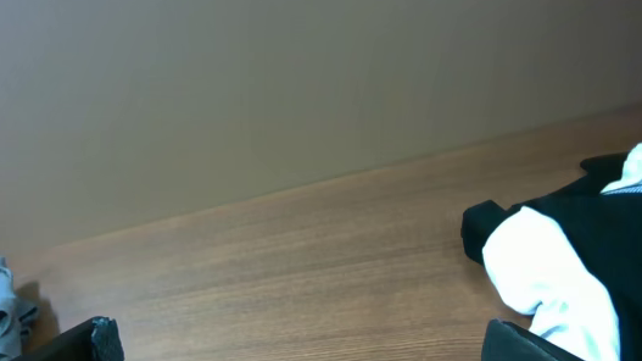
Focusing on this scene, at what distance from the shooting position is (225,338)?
0.38 m

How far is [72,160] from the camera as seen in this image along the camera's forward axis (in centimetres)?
65.5

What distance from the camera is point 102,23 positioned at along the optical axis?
21.39 inches

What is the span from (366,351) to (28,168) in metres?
0.68

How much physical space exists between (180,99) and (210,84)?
54 mm

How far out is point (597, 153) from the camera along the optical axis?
48.4 centimetres

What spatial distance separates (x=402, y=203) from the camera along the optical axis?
0.51 metres

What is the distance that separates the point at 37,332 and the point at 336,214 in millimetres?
419

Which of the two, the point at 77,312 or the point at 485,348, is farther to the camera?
the point at 77,312

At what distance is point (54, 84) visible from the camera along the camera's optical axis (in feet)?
1.94

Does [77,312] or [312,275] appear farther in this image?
[77,312]

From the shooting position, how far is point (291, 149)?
2.031ft

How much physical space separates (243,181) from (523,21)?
45.6 centimetres

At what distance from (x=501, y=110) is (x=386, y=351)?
0.40 m

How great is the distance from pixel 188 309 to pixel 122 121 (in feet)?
1.12

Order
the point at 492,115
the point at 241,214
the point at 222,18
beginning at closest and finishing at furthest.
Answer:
the point at 222,18
the point at 492,115
the point at 241,214

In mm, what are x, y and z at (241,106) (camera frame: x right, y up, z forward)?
(-119, 110, 591)

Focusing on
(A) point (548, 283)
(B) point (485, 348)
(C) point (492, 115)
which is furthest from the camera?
(C) point (492, 115)

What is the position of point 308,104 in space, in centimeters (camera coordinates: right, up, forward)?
(-1.9, 11.1, 58.3)

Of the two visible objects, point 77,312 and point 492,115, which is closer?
point 77,312

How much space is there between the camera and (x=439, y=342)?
30.6 centimetres

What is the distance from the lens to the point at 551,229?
331 mm

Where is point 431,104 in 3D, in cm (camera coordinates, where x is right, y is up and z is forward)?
(15.7, 10.8, 57.2)
